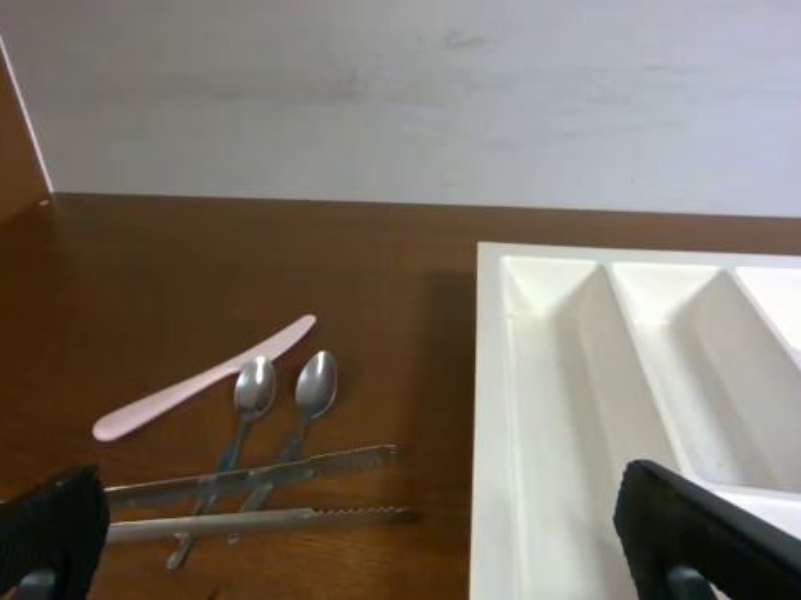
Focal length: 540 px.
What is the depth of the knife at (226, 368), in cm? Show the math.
True size: about 16.5 cm
Endpoints: (94, 435), (310, 327)
Size in the image = sqrt((310 - 94)^2 + (435 - 327)^2) = 241 px
Depth = focal length * true size / size in the image = 540 * 16.5 / 241 = 37.0 cm
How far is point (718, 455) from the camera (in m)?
0.310
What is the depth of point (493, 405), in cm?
28.2
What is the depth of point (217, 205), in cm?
63.9
